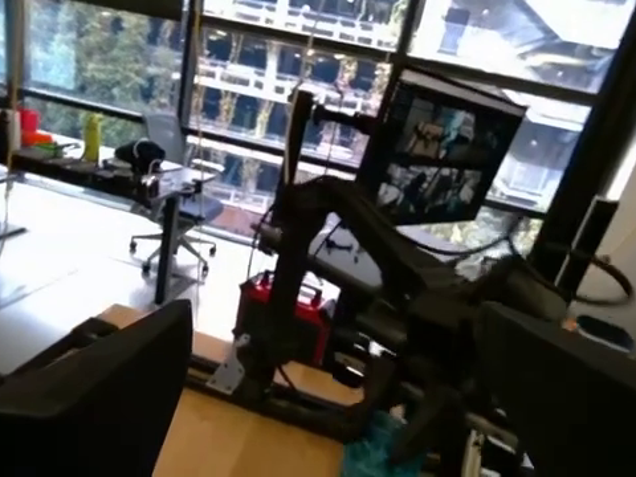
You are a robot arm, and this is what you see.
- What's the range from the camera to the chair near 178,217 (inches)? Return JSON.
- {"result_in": 88.1}
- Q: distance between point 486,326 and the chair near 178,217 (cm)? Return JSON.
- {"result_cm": 227.7}
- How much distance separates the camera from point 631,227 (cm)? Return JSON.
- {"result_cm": 257.2}
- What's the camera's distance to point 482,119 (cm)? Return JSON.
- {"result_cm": 108.4}
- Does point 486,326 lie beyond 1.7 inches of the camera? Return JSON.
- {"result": true}
